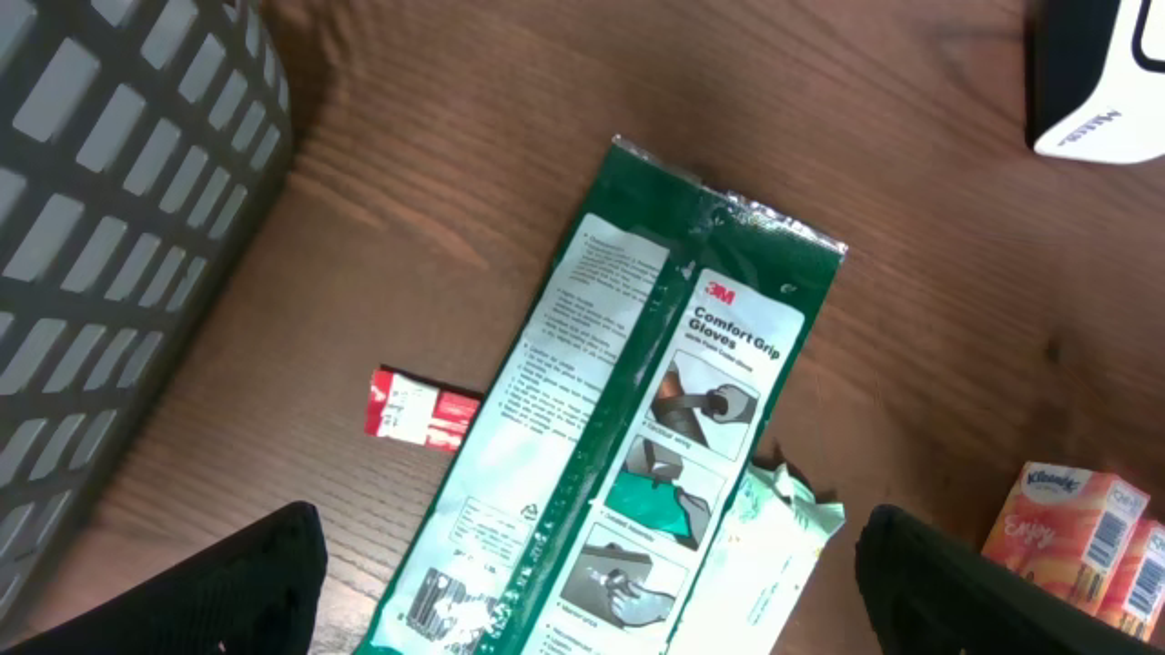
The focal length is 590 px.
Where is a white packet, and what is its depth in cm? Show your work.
Pixel: (774, 544)
Edges: (714, 544), (805, 586)
Apparent size = √((805 - 714)² + (586 - 544)²) = 100 px
Physical size ≈ 5.1 cm
Depth = focal length × physical size / apparent size = 590 × 5.1 / 100 = 30.1 cm
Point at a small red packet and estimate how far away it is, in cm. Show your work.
Pixel: (423, 413)
Edges: (368, 397), (466, 425)
Apparent size = √((466 - 368)² + (425 - 397)²) = 102 px
Physical size ≈ 5.2 cm
Depth = focal length × physical size / apparent size = 590 × 5.2 / 102 = 30.1 cm
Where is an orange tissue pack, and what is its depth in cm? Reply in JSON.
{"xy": [1074, 528], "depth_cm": 29.6}
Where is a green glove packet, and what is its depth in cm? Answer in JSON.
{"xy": [636, 453], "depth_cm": 29.1}
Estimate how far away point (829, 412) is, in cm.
33.6
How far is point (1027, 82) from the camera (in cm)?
38.0
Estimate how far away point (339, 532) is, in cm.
29.7
